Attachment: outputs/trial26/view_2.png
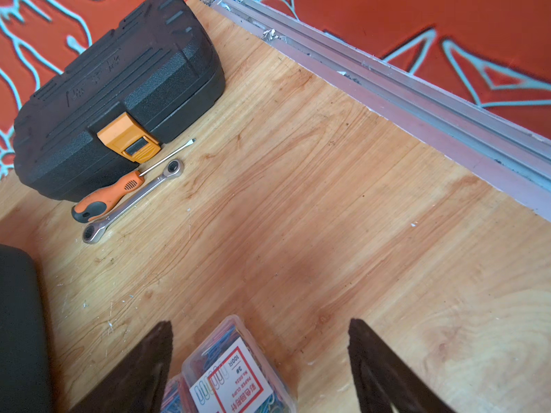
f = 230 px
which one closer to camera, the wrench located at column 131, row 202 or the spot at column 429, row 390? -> the spot at column 429, row 390
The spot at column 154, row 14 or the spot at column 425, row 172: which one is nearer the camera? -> the spot at column 425, row 172
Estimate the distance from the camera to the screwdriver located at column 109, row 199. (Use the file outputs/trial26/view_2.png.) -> ~24.5 cm
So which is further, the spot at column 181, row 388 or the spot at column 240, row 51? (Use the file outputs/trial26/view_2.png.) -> the spot at column 240, row 51
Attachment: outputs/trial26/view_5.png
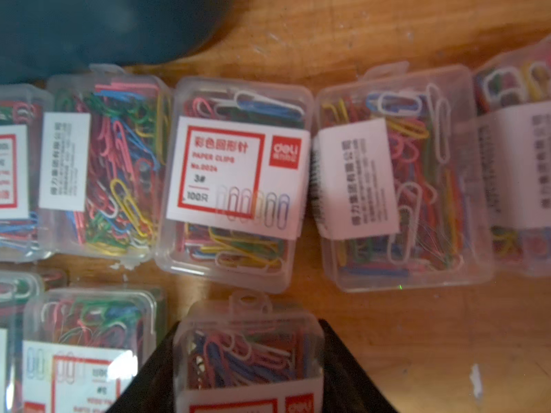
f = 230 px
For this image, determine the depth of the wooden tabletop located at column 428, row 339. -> ~10.4 cm
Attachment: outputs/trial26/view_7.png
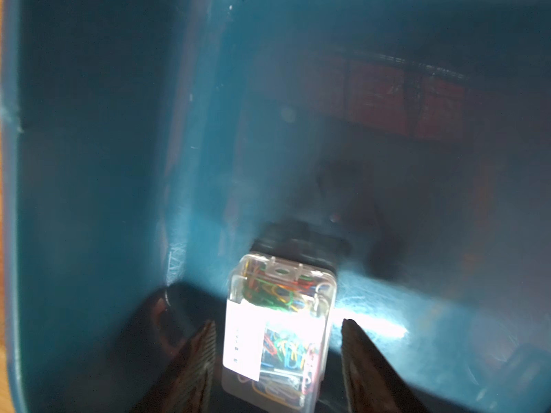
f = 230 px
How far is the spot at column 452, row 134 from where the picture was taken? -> ~9.9 cm
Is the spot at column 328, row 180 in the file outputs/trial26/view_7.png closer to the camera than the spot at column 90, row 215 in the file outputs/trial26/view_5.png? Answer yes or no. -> no
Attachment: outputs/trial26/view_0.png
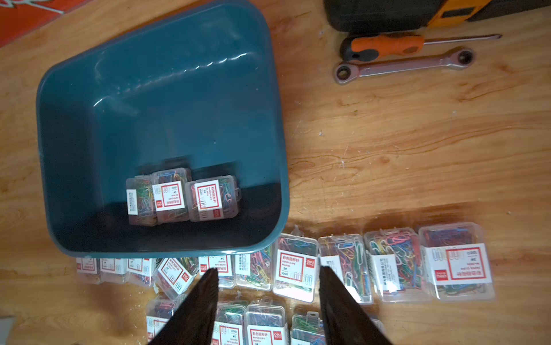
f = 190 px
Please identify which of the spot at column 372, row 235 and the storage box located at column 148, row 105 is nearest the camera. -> the spot at column 372, row 235
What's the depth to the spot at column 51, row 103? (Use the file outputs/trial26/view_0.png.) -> ~28.7 cm
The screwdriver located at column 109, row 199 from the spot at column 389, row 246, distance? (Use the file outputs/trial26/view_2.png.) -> ~27.8 cm
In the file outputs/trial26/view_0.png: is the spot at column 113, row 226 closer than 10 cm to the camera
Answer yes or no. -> no
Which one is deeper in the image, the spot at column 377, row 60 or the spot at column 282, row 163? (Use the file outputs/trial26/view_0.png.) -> the spot at column 377, row 60
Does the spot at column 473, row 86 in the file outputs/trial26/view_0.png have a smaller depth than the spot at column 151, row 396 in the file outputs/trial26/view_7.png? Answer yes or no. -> no
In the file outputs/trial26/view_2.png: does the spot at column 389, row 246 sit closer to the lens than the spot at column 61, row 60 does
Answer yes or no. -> yes
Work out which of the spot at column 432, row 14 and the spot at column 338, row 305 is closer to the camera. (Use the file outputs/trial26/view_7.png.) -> the spot at column 432, row 14
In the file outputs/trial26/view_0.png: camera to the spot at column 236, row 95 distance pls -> ~27.0 cm
